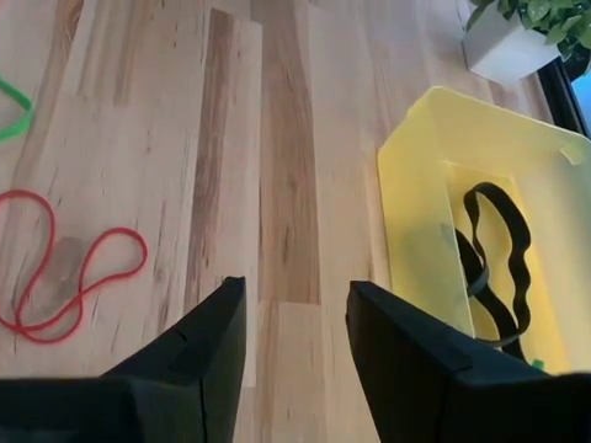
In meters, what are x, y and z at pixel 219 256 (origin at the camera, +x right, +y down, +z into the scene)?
(-0.046, 0.021, 0.238)

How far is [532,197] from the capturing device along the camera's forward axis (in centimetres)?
38.6

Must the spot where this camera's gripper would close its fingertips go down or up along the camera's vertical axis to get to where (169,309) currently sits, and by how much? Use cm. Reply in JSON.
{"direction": "down", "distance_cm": 2.9}

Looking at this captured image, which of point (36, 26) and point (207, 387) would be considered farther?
point (36, 26)

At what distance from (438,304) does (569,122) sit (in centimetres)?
34.7

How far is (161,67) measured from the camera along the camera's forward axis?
270 mm

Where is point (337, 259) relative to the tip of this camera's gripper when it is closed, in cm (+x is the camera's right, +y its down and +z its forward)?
(2.6, 0.7, 16.6)

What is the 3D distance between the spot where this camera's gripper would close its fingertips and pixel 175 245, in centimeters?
13.9

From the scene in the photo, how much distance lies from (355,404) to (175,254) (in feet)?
0.459

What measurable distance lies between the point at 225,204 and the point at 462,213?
0.207 metres

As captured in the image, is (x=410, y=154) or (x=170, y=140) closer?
(x=170, y=140)

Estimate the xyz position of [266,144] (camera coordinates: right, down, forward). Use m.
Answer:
(-0.021, -0.055, 0.285)

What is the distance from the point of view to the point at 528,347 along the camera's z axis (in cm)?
32.2

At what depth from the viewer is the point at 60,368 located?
181 mm

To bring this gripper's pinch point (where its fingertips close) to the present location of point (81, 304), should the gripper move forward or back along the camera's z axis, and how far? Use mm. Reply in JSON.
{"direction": "forward", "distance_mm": 84}

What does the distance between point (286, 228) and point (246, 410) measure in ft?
0.371

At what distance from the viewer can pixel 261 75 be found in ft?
1.010

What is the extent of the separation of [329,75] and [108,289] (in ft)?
0.808

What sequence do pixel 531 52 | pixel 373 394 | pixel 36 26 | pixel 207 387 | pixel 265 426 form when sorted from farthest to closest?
1. pixel 531 52
2. pixel 36 26
3. pixel 265 426
4. pixel 373 394
5. pixel 207 387

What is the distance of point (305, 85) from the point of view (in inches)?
12.79

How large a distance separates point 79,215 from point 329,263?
0.157 metres

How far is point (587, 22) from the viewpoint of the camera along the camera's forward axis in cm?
34.2

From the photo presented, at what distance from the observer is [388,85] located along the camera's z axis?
0.371 m

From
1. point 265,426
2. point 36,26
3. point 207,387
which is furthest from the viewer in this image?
point 36,26

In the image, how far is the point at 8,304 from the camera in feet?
0.591

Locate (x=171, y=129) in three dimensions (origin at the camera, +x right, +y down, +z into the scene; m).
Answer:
(-0.081, -0.060, 0.255)
